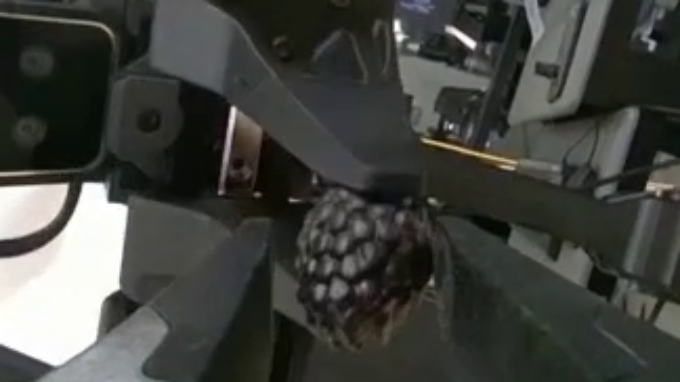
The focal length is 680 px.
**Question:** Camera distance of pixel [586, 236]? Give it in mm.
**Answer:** The estimated depth of pixel [586, 236] from the camera is 553 mm.

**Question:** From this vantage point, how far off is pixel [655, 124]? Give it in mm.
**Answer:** Pixel [655, 124] sits 1015 mm from the camera.

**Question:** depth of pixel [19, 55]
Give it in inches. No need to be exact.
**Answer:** Seen from the camera, pixel [19, 55] lies at a depth of 6 in.

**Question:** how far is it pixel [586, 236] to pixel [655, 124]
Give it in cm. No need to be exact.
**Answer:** The estimated distance from pixel [655, 124] to pixel [586, 236] is 55 cm.

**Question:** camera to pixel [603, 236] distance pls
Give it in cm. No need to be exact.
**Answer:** The distance between the lens and pixel [603, 236] is 55 cm.

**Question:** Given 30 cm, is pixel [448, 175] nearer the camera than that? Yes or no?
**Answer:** No

